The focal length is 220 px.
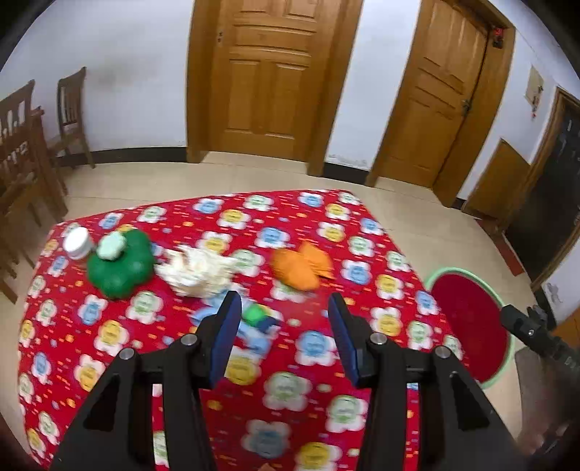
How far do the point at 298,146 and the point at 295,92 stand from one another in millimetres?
421

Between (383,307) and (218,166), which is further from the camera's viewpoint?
(218,166)

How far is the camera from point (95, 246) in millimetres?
217

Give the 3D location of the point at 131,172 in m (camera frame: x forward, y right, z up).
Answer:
(1.320, -1.170, 0.506)

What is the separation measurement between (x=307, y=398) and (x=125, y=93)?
6.066 ft

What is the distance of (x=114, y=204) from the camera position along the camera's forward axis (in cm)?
107.0

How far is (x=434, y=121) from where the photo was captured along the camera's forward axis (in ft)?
4.54

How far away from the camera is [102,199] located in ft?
3.55

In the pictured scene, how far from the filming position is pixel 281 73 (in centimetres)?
120.4

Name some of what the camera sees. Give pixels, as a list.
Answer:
- dark door (554, 203)

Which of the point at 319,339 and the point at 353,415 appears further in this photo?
the point at 319,339

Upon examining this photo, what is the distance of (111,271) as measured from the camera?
0.18 m

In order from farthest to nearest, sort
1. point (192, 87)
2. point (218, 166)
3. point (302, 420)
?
1. point (218, 166)
2. point (192, 87)
3. point (302, 420)

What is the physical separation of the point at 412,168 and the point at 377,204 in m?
0.70

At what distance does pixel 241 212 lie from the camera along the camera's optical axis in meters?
0.31

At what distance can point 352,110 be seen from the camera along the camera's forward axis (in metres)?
1.20

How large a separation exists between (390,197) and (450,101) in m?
1.07

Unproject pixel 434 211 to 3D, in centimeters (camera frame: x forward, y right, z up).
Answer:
(159.5, 124.8, 24.4)
